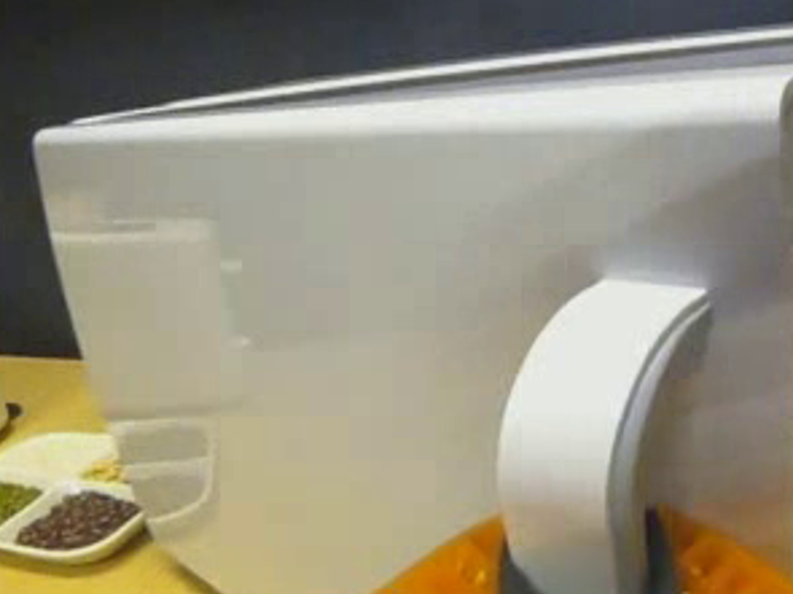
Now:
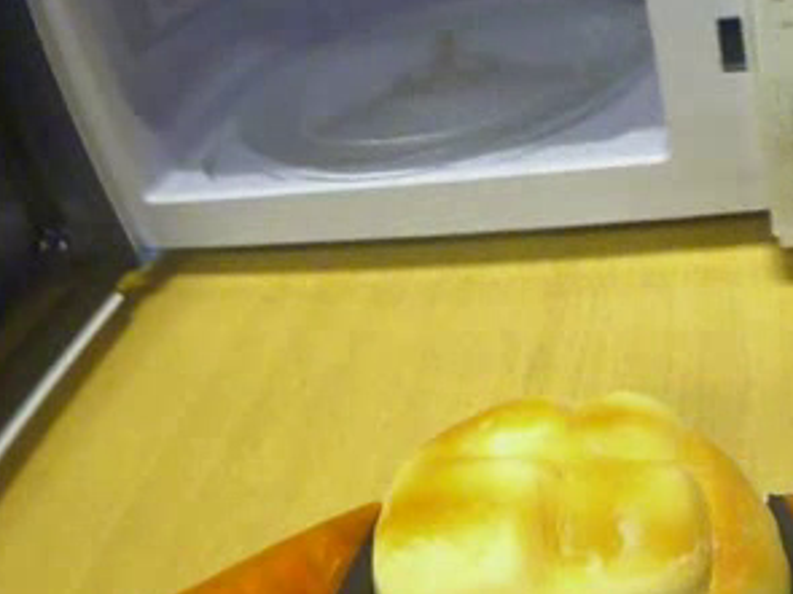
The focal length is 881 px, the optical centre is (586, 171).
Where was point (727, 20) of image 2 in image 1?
out of view
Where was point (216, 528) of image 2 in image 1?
out of view
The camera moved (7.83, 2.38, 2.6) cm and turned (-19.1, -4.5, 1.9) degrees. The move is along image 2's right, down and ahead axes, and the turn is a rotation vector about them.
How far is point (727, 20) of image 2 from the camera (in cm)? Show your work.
In image 1: out of view, so can't triangulate
Depth by eye ≈ 30.2 cm
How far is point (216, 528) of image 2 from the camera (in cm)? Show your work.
In image 1: out of view, so can't triangulate
Depth by eye ≈ 24.6 cm
